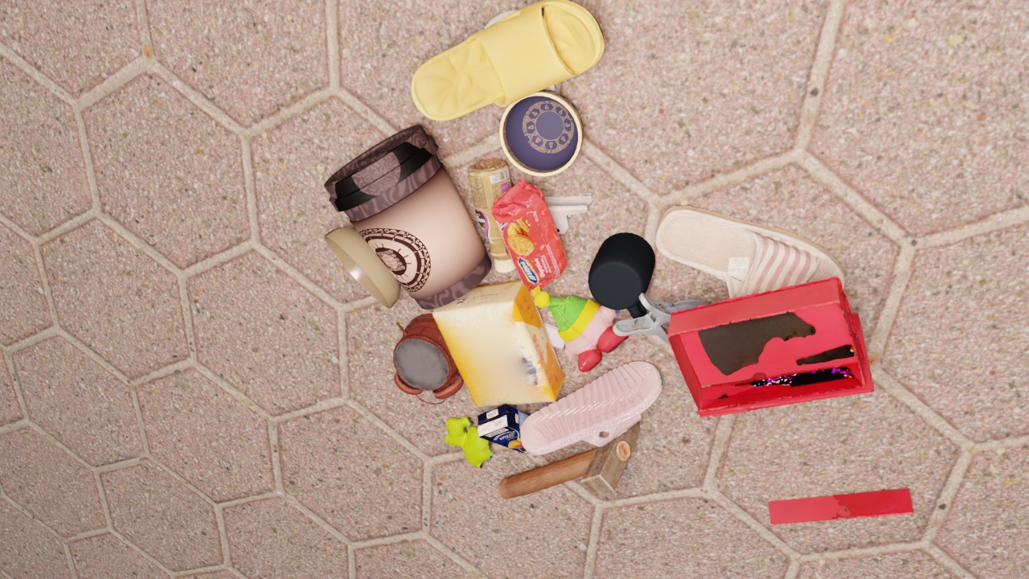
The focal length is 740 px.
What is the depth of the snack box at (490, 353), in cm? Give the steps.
Edge pixels: (476, 287), (530, 404)
Physical span parallel to the image plane ≈ 20.2 cm
Span in pixels = √((530 − 476)² + (404 − 287)²) = 129 px
Depth = focal length × physical span / span in pixels = 740 × 20.2 / 129 = 115.9 cm
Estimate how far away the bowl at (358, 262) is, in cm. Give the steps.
Edge pixels: (333, 229), (395, 303)
Physical span parallel to the image plane ≈ 15.0 cm
Span in pixels = √((395 − 333)² + (303 − 229)²) = 97 px
Depth = focal length × physical span / span in pixels = 740 × 15.0 / 97 = 114.4 cm
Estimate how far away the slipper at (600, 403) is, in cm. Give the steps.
Edge pixels: (525, 451), (660, 376)
Physical span parallel to the image plane ≈ 23.9 cm
Span in pixels = √((660 − 525)² + (451 − 376)²) = 154 px
Depth = focal length × physical span / span in pixels = 740 × 23.9 / 154 = 114.8 cm
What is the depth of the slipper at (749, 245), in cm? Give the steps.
Edge pixels: (657, 232), (843, 281)
Physical span parallel to the image plane ≈ 26.2 cm
Span in pixels = √((843 − 657)² + (281 − 232)²) = 192 px
Depth = focal length × physical span / span in pixels = 740 × 26.2 / 192 = 101.0 cm
